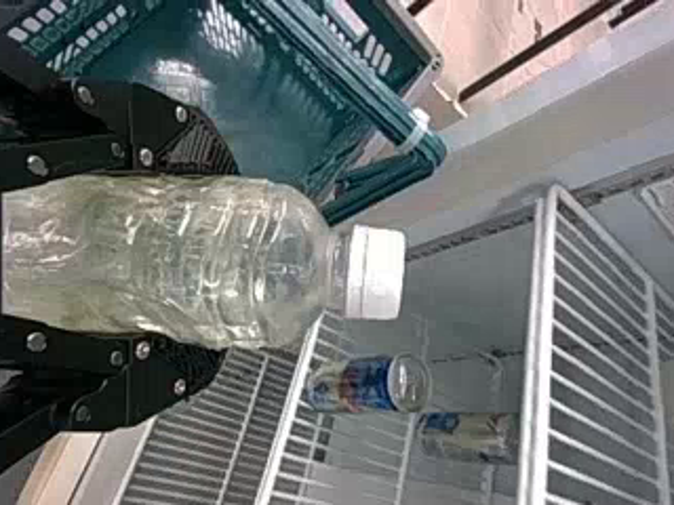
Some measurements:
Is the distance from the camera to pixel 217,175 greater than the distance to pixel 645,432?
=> no
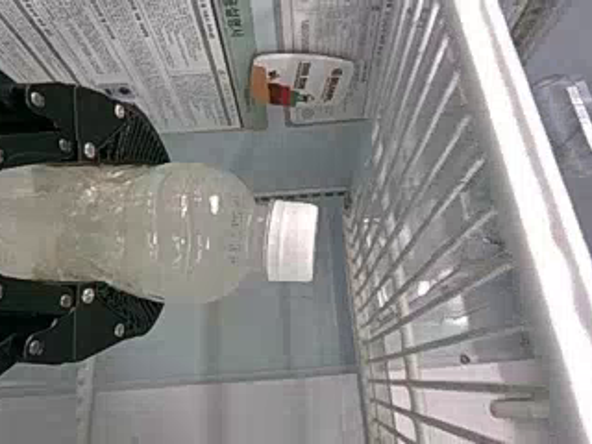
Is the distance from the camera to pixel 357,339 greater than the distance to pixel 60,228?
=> yes
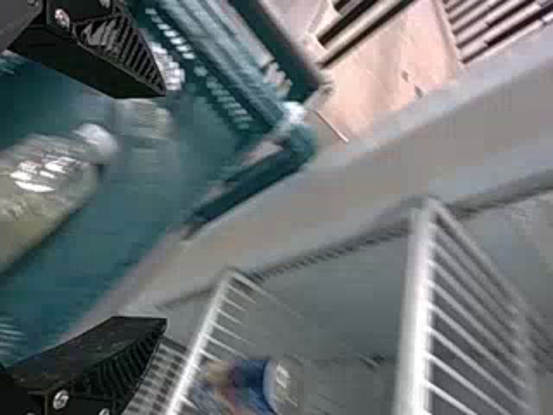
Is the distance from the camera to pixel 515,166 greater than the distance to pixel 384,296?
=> no
